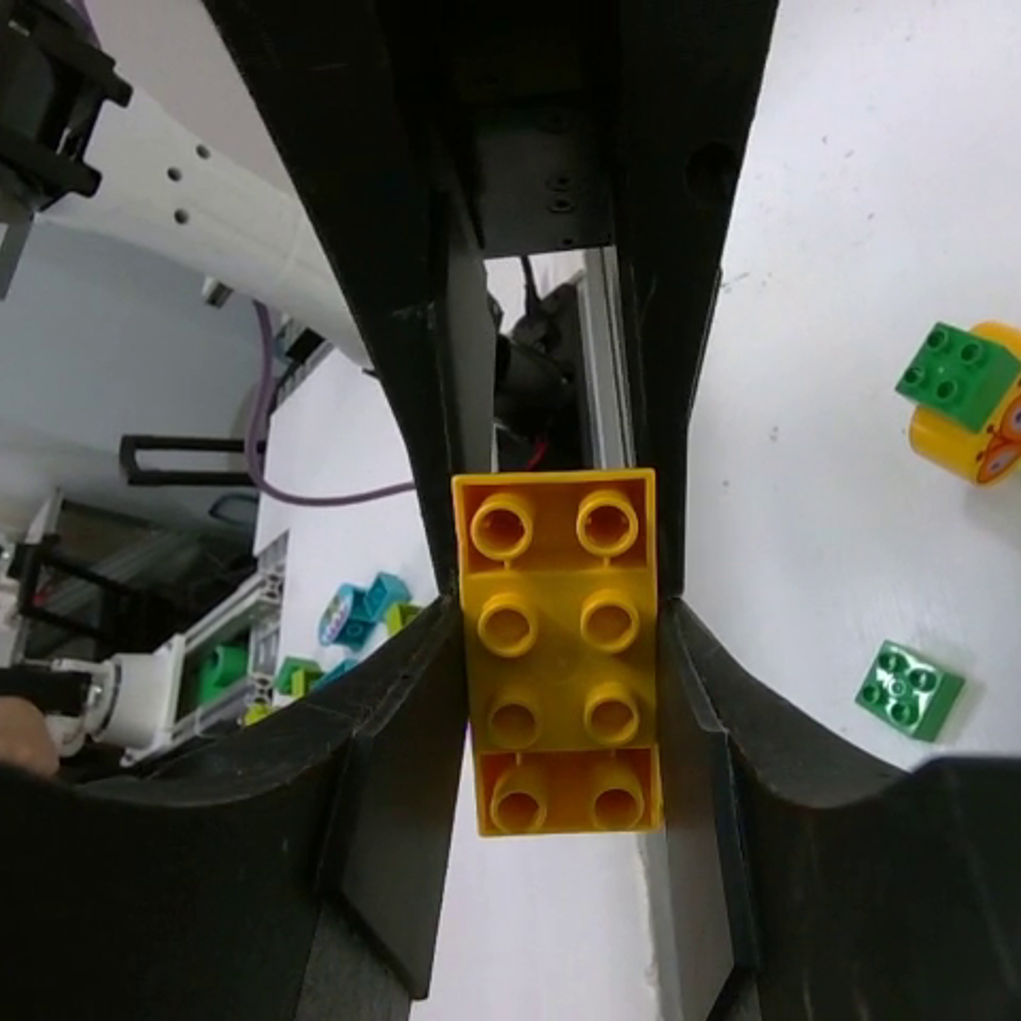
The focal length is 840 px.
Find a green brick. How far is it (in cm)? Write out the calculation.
Position in the image: (958, 377)
Endpoints: (918, 353), (1001, 397)
Span in the image = √((1001 − 918)² + (397 − 353)²) = 94 px
Physical span ≈ 3.5 cm
Distance from the camera = focal length × physical span ÷ span in the image = 840 × 3.5 ÷ 94 = 31.3 cm
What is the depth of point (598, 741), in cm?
13.3
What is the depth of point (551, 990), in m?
0.469
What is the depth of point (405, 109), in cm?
11.8
